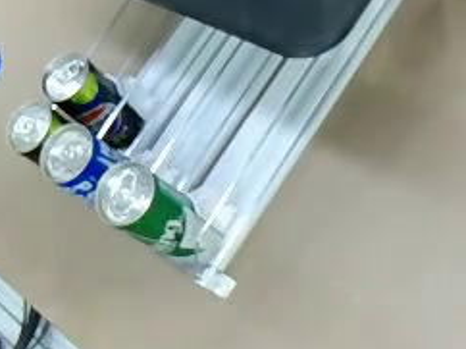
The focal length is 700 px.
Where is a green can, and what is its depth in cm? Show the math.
Pixel: (137, 199)
Edges: (135, 235), (168, 186)
Span in the image = sqrt((168 - 135)^2 + (235 - 186)^2) = 59 px
Real span ≈ 4.5 cm
Depth = focal length * real span / span in the image = 700 * 4.5 / 59 = 53.4 cm
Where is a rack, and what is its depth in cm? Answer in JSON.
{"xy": [232, 110], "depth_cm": 67.8}
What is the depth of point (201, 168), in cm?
66.3
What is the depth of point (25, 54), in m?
0.828
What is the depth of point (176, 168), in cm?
67.3
